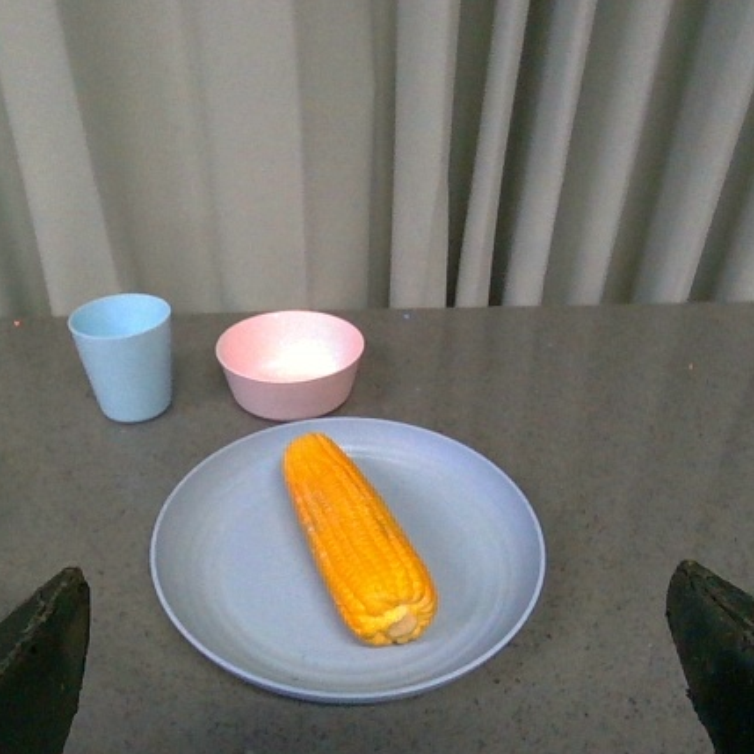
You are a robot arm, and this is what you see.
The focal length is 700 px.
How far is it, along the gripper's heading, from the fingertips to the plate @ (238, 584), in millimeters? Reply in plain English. The approach-axis offset between the TCP and the plate @ (238, 584) is 226 millimeters.
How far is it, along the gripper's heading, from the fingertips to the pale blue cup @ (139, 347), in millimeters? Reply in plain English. The approach-axis offset between the TCP and the pale blue cup @ (139, 347) is 393 millimeters.
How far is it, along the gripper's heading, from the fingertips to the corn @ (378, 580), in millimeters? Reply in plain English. The approach-axis offset between the TCP and the corn @ (378, 580) is 187 millimeters.
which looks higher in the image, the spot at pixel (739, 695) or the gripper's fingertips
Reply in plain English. In the image, the gripper's fingertips appear higher than the spot at pixel (739, 695).
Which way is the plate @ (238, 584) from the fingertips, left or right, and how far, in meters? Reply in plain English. I need to move sideways to line up with the plate @ (238, 584), and the move is 0.055 meters left.
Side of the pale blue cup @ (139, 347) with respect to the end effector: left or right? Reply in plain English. From the hand's current position, the pale blue cup @ (139, 347) is to the left.
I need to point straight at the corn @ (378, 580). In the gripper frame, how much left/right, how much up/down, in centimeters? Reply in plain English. The alignment correction needed for the corn @ (378, 580) in the tool frame is 2.1 centimeters right and 17.1 centimeters down.
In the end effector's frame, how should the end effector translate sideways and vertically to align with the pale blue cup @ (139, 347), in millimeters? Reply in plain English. To line the gripper up with the pale blue cup @ (139, 347) in its own frame, it should move 139 millimeters left and 135 millimeters down.
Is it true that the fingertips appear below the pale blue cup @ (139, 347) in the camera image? Yes.
